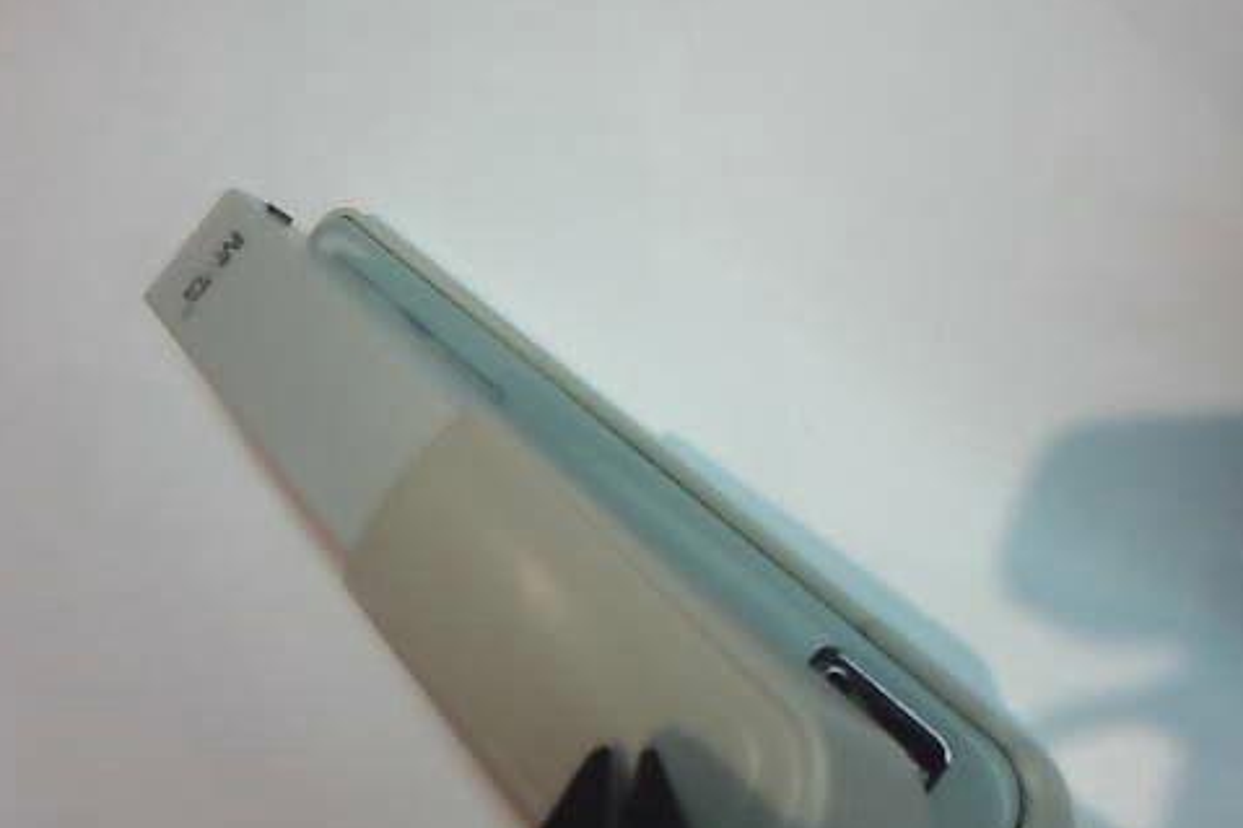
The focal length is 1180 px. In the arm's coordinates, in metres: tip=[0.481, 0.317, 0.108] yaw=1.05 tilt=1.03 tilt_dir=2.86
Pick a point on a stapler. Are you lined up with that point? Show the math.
Stapler: pixel (582, 595)
Where the gripper would land if it went straight down: (674, 784)
Offset right in the image ~ -0.011 m
Offset up in the image ~ 0.017 m
Image right, in the arm's axes = (cos(yaw), sin(yaw)) = (cos(1.05), sin(1.05)) = (0.498, 0.867)
Image up, in the arm's axes = (-sin(yaw), cos(yaw)) = (-0.867, 0.498)
Move = offset right * image right + offset up * image up = -0.011 * (0.498, 0.867) + 0.017 * (-0.867, 0.498) = (-0.020, -0.001) m
Goal = tip + move = (0.481, 0.317) + (-0.020, -0.001) = (0.461, 0.316) m
Distance to move = sqrt((-0.020)**2 + (-0.001)**2) = 0.02002 m
Lined up (within 0.02 m)? 0.02002 >= 0.02, so no
